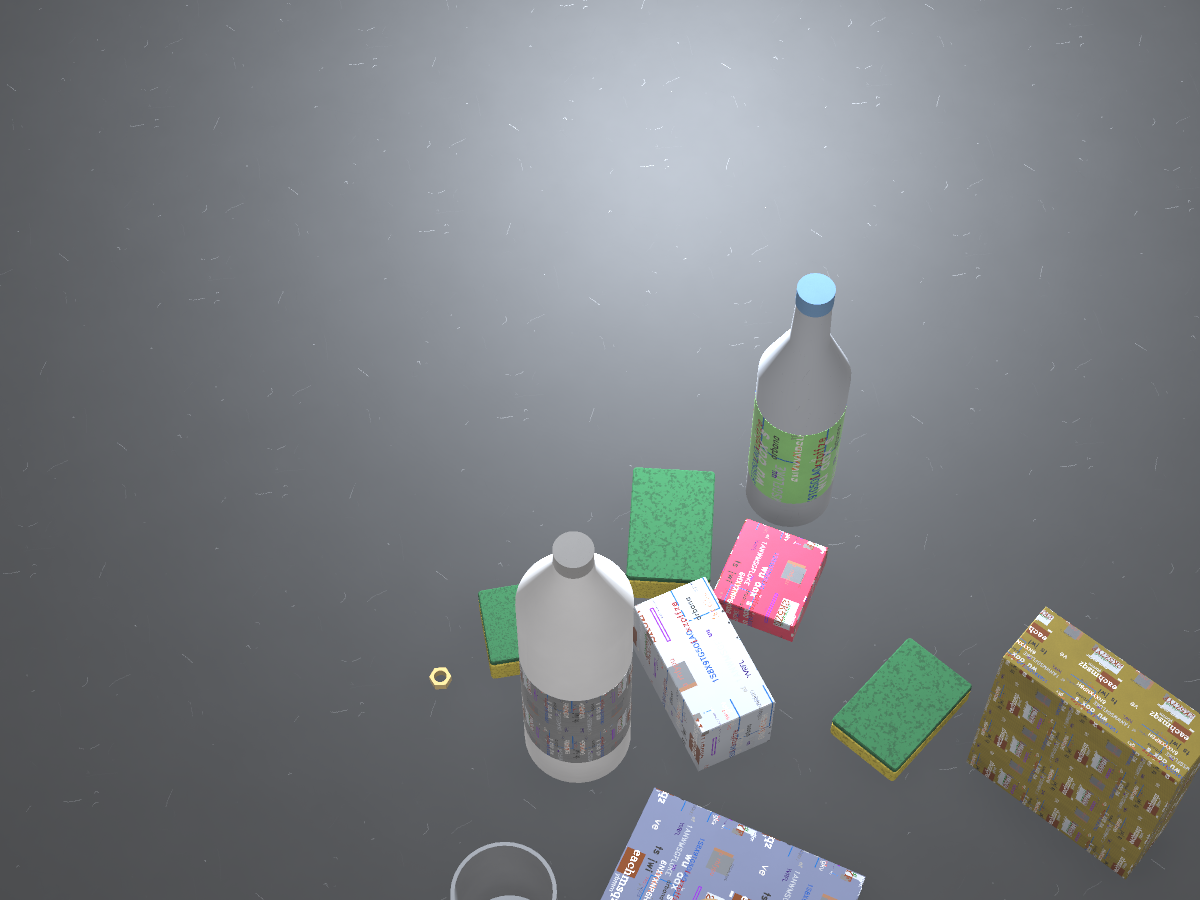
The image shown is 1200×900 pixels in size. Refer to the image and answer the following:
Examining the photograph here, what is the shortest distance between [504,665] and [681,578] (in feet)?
0.548

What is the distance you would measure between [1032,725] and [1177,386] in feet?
1.516

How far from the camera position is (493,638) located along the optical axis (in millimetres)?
1822

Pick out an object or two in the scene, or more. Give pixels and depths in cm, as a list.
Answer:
- bottle (575, 660): 159.8 cm

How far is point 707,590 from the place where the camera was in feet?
5.901

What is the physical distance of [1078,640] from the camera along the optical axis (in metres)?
1.642

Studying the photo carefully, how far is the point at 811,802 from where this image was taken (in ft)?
5.835

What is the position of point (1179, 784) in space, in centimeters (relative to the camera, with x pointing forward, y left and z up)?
(158.9, -42.2, -24.4)

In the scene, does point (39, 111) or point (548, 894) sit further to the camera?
point (39, 111)

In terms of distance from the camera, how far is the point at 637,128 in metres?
2.158

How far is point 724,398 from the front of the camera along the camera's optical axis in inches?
78.26

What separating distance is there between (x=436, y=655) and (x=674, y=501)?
0.800 ft

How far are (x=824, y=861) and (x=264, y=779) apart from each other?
46.1cm

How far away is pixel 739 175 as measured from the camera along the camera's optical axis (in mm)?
2126

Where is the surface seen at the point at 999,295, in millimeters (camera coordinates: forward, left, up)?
(2049, -375, 145)

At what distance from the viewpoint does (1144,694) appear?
161.8 centimetres

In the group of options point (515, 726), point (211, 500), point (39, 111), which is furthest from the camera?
point (39, 111)

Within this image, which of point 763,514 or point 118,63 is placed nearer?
point 763,514
